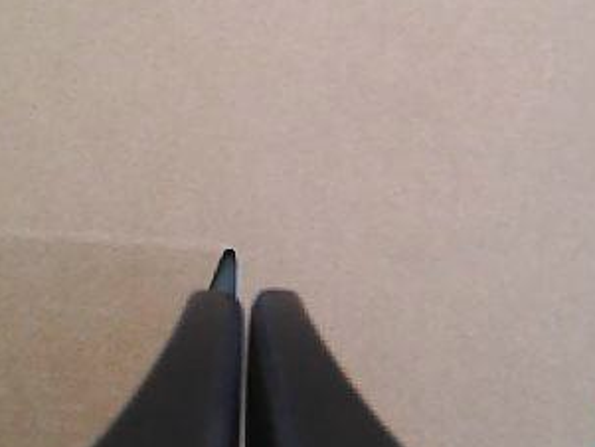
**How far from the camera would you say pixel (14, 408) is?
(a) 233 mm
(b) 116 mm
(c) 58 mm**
(a)

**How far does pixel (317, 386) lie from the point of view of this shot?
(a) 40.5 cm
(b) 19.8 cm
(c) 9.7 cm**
(c)

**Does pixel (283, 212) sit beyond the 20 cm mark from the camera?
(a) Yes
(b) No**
(a)

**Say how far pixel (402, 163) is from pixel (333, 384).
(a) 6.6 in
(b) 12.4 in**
(a)

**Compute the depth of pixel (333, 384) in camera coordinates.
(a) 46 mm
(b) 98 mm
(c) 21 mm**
(b)

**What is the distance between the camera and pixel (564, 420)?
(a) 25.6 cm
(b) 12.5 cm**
(a)

